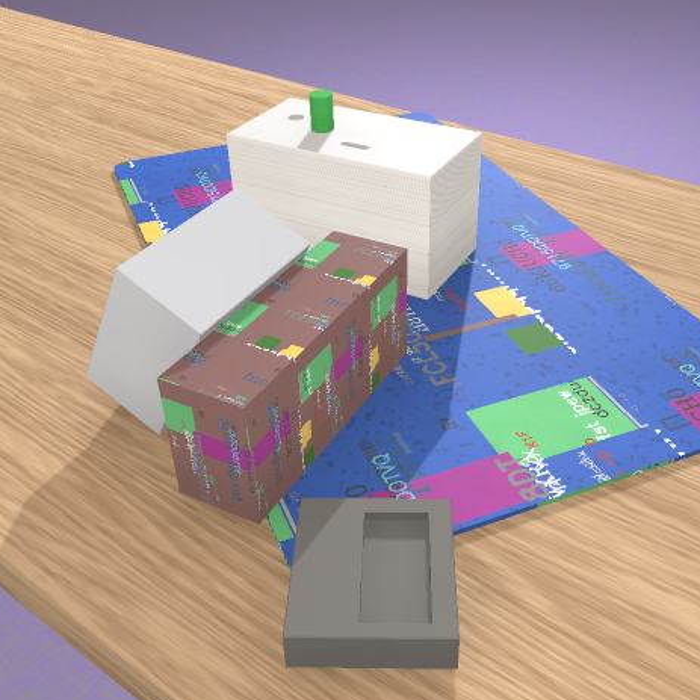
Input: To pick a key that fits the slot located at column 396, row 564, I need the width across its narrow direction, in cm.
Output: about 2.5 centimeters
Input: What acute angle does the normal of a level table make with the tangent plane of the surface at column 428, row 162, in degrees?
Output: about 90°
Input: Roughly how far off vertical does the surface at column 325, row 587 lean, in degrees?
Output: about 90°
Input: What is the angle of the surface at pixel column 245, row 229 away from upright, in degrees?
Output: about 63°
